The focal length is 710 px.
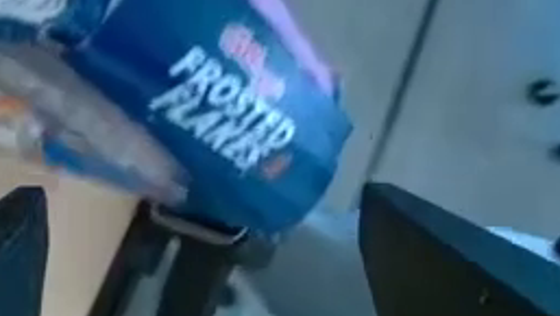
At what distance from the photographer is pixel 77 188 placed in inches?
10.05

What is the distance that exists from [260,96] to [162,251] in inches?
7.04

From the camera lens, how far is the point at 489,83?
2.449 m

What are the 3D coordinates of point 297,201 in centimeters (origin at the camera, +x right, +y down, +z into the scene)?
(0.3, 0.8, 13.7)

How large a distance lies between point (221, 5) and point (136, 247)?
19.0 cm

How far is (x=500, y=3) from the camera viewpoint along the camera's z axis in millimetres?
2437

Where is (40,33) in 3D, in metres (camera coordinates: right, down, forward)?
(-0.035, -0.018, 0.097)

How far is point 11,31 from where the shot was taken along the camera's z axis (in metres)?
0.101

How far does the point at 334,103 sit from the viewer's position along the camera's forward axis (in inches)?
5.54

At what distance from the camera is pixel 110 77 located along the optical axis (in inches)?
4.07

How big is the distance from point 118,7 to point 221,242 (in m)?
0.174

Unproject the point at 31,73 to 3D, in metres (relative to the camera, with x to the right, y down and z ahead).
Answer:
(-0.041, -0.014, 0.111)

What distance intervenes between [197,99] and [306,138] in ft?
0.089

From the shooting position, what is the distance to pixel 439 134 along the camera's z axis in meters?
2.221

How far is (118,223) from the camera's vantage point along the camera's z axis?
276 mm

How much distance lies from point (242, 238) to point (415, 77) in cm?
186.6

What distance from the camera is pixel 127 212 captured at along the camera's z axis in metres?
0.279
